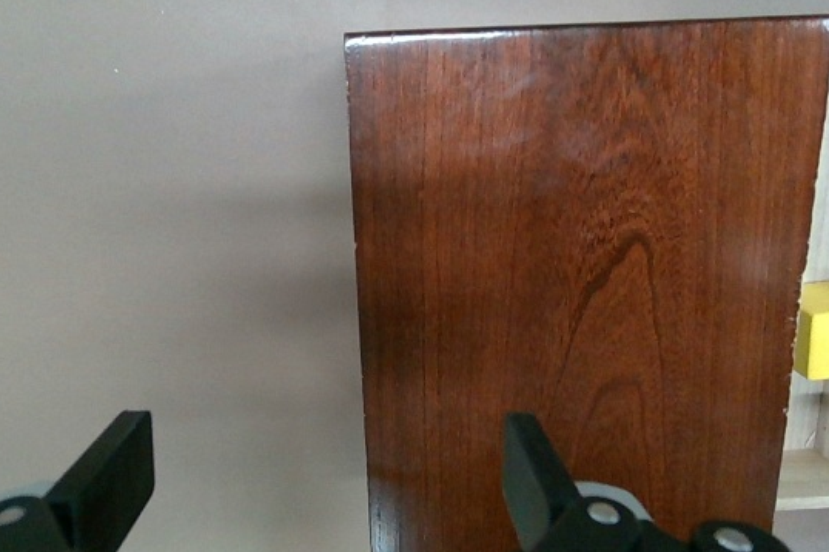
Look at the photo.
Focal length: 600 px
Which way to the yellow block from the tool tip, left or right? Right.
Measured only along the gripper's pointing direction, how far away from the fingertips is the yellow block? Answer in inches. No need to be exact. 9 in.
